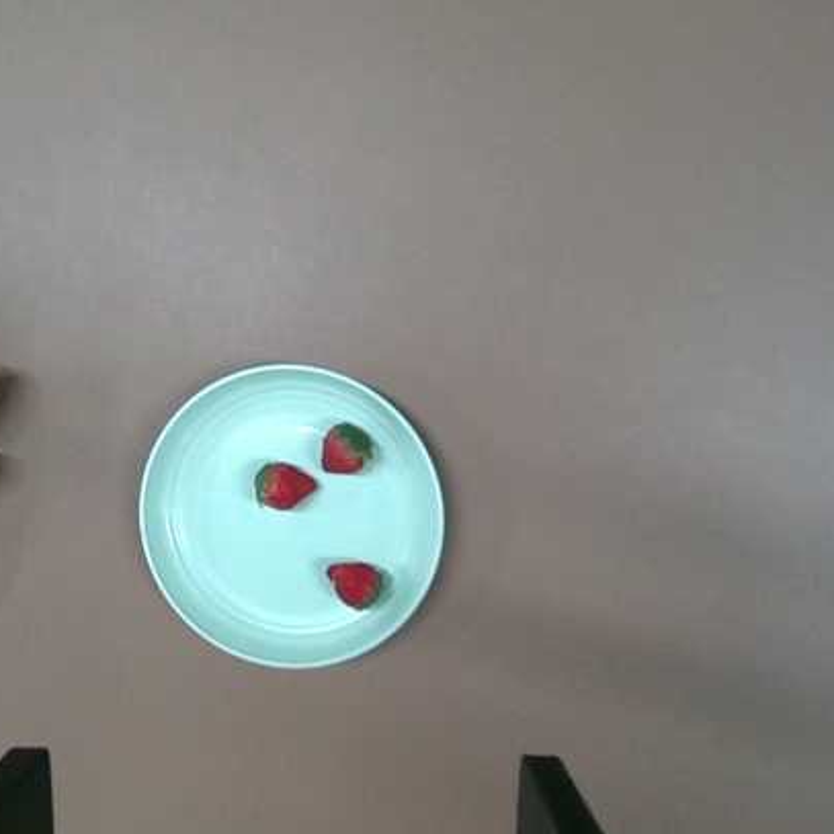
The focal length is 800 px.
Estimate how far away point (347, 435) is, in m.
0.50
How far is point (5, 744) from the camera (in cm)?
59.4
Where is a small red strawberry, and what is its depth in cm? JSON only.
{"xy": [281, 486], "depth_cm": 50.6}
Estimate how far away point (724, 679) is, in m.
0.52
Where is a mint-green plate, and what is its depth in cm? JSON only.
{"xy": [236, 564], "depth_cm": 54.2}
